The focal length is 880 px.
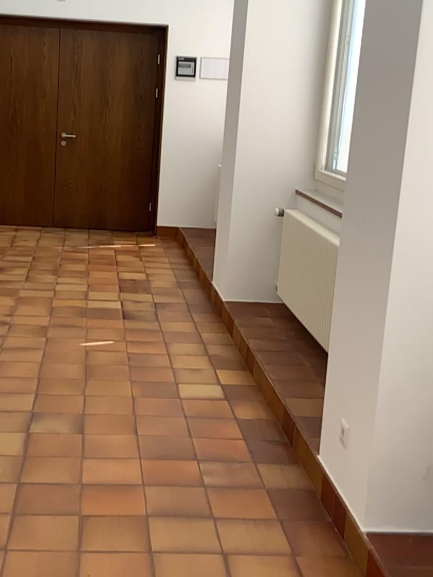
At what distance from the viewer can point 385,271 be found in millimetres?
2979

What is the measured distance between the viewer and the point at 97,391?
452 centimetres

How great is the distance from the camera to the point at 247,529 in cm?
328

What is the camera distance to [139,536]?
3.14 meters

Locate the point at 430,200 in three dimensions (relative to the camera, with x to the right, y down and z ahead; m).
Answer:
(0.70, -0.29, 2.92)

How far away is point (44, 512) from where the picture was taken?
3.25 m

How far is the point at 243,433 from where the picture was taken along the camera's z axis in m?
4.16

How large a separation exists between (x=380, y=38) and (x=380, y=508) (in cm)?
164

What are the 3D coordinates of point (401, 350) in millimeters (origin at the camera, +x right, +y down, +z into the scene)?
(619, 206, 3027)

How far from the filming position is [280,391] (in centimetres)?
464

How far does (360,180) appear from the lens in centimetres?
328

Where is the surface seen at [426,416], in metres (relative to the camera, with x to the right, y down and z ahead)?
(0.72, 0.44, 3.10)

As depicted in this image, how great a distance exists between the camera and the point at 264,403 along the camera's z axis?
4508 mm
